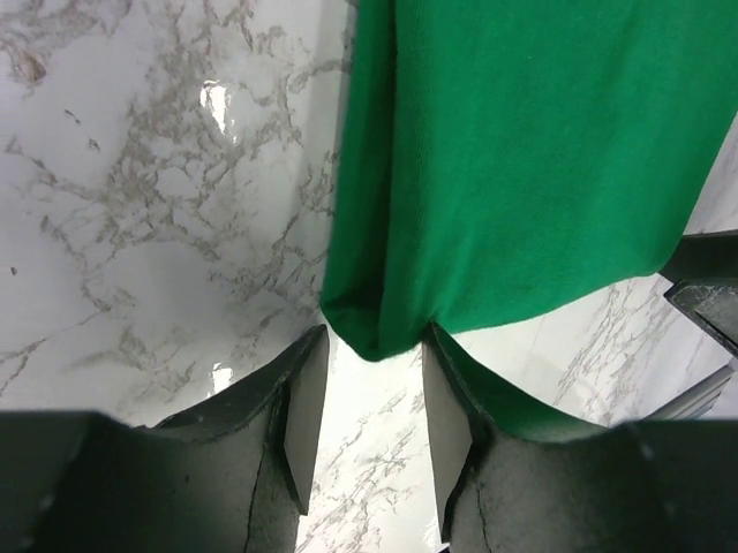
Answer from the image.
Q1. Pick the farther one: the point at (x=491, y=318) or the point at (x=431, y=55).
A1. The point at (x=491, y=318)

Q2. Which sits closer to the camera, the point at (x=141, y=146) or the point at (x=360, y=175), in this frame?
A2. The point at (x=141, y=146)

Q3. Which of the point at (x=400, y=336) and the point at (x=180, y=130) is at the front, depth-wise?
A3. The point at (x=180, y=130)

